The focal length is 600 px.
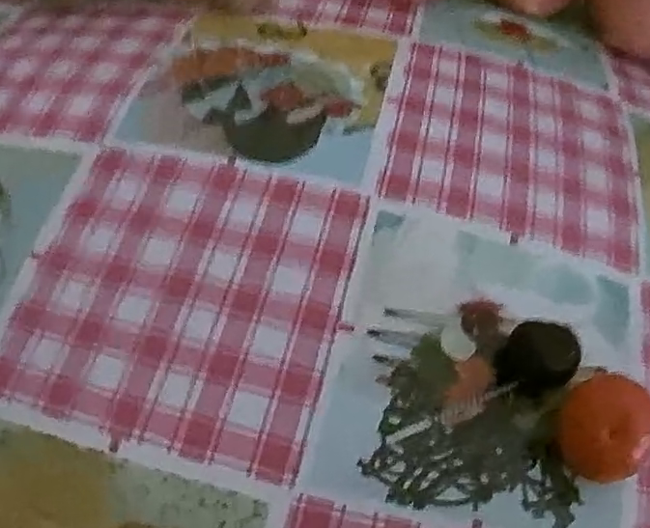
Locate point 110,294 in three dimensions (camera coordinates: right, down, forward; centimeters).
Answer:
(-8.1, 1.0, 21.4)

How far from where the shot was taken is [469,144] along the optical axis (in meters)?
0.269

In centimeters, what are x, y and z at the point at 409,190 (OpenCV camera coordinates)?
(3.6, -3.2, 25.0)

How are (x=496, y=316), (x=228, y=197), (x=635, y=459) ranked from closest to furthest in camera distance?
(x=635, y=459) → (x=496, y=316) → (x=228, y=197)

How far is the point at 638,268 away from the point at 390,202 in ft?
0.379

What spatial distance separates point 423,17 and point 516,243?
0.169 m

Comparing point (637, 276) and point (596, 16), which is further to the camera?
point (596, 16)

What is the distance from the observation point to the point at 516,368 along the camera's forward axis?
202 millimetres

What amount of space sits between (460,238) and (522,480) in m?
0.099

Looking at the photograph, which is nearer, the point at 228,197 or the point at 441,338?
the point at 441,338

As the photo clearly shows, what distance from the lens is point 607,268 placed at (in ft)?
0.783

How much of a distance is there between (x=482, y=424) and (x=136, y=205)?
0.527 feet

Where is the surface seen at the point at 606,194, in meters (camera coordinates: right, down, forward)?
(0.134, -0.038, 0.262)

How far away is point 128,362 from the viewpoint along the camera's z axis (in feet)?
0.654

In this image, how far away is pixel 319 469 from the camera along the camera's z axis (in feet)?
0.602

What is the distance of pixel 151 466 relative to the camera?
0.179m

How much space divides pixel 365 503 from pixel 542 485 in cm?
6.3

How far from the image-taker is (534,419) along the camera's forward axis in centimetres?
19.9

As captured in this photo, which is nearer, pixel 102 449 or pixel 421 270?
pixel 102 449

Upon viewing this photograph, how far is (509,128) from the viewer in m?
0.279

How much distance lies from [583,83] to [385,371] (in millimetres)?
221

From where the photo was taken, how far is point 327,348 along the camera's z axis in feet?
0.682

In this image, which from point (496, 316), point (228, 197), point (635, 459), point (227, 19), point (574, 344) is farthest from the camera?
point (227, 19)
